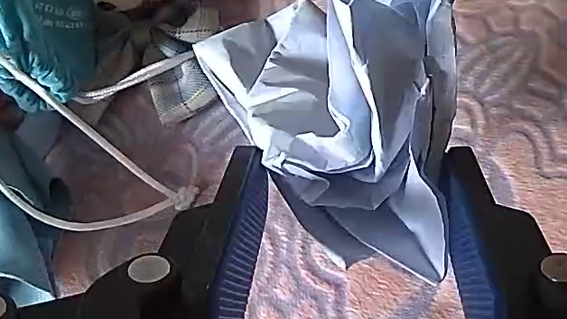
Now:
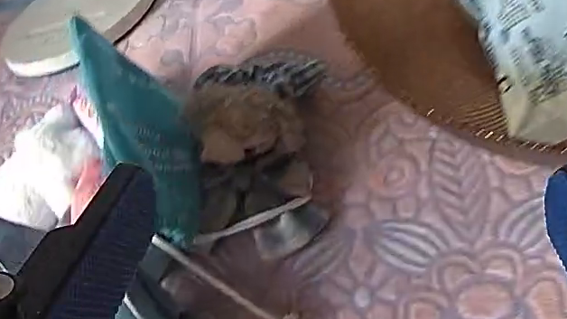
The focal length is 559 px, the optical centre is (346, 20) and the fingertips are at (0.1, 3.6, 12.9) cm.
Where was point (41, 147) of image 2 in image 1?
out of view
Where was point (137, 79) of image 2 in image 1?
out of view
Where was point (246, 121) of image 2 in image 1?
out of view
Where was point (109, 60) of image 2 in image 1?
out of view
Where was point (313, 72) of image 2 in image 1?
out of view
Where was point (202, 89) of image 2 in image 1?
out of view
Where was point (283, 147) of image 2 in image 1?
out of view
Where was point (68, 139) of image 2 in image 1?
out of view
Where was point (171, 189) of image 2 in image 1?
[62, 48]
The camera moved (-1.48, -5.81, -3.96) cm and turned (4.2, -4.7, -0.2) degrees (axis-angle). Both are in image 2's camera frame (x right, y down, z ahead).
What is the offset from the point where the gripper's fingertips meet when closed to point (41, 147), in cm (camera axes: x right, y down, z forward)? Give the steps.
Match in image 1: out of view, so can't triangulate
Estimated depth ≈ 28.6 cm
Right of the camera ≈ -17.8 cm
Down from the camera ≈ 7.4 cm
Offset = (right, down, depth) - fingertips = (-17.8, 7.4, 28.6) - (0.1, 3.6, 12.9) = (-17.9, 3.8, 15.7) cm
Is that point where the fingertips would close? no
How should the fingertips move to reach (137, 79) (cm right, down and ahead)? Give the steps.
Match in image 1: out of view, so can't triangulate
Estimated depth ≈ 30.0 cm
Right of the camera ≈ -11.8 cm
Down from the camera ≈ 3.4 cm
Offset = (right, down, depth) - fingertips = (-11.8, 3.4, 30.0) - (0.1, 3.6, 12.9) = (-11.9, -0.2, 17.1) cm
Is that point where the fingertips would close? no
